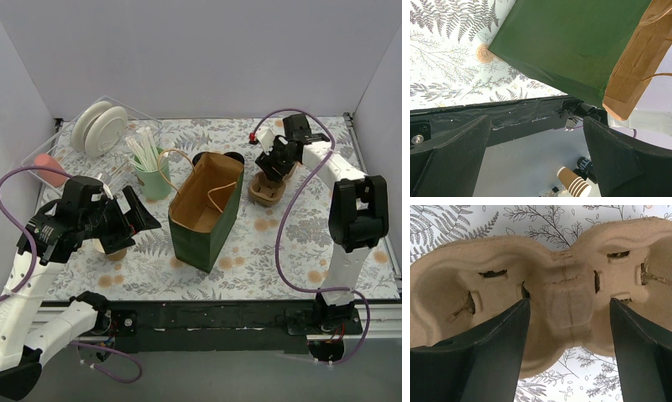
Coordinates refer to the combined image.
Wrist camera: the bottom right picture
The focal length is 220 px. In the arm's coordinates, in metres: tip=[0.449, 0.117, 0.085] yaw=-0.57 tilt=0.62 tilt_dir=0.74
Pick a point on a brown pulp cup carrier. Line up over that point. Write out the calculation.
Brown pulp cup carrier: pixel (658, 267)
Going straight down, the gripper lands at: (569, 303)
Error right in the image ≈ 0.082 m
Error up in the image ≈ 0.015 m
Image right, in the arm's axes = (cos(yaw), sin(yaw)) = (cos(-0.57), sin(-0.57)) = (0.842, -0.540)
Image up, in the arm's axes = (-sin(yaw), cos(yaw)) = (0.540, 0.842)
Move = error right × image right + error up × image up = 0.082 × (0.842, -0.540) + 0.015 × (0.540, 0.842) = (0.077, -0.032) m
Goal = tip + move = (0.449, 0.117) + (0.077, -0.032) = (0.526, 0.085) m
Length of the move = √(0.077² + (-0.032)²) = 0.083 m
Lined up before moving (within 0.02 m)? 0.083 ≥ 0.02, so no
